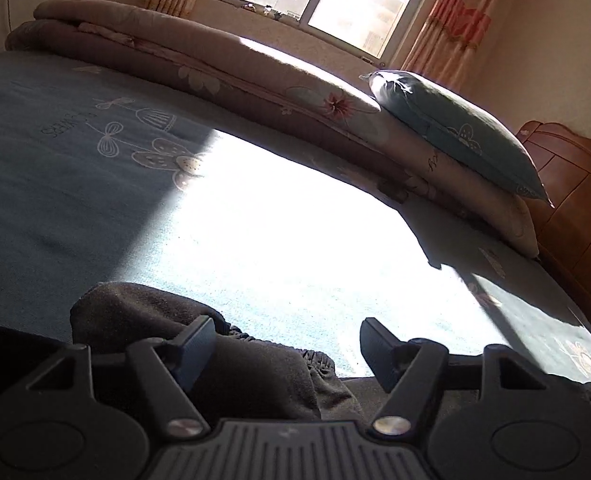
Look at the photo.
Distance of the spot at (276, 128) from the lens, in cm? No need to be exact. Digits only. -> 94
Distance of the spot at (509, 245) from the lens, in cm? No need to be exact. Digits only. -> 104
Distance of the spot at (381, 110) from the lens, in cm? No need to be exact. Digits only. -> 96
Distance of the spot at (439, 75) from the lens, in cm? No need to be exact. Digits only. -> 198
